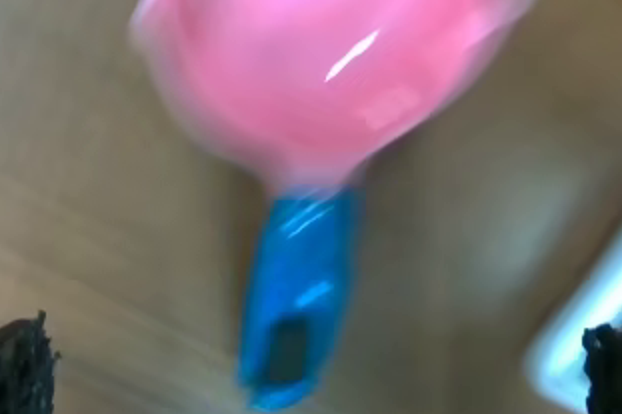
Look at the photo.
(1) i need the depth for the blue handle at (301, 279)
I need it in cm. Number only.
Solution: 17
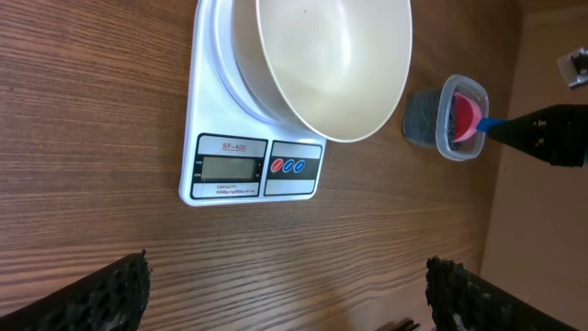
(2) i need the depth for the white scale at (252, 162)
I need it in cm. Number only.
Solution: 27
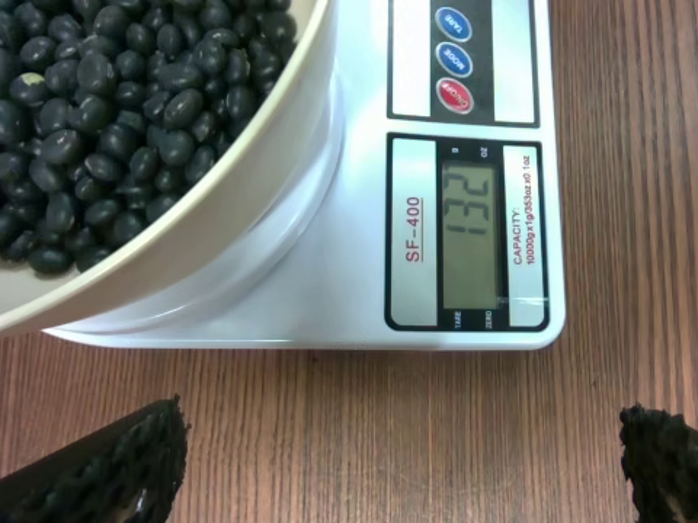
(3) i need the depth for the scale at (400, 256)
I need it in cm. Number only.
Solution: 16
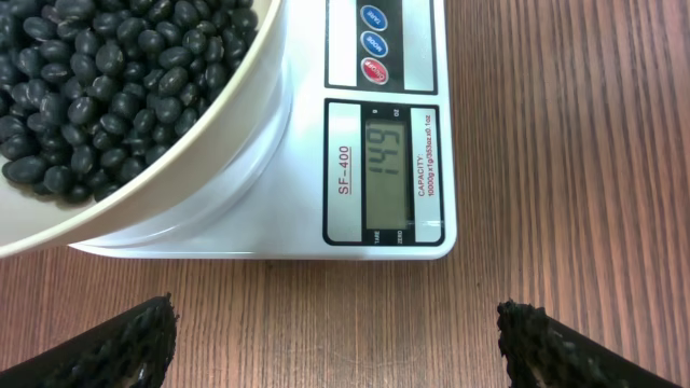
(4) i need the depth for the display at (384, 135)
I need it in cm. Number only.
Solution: 16
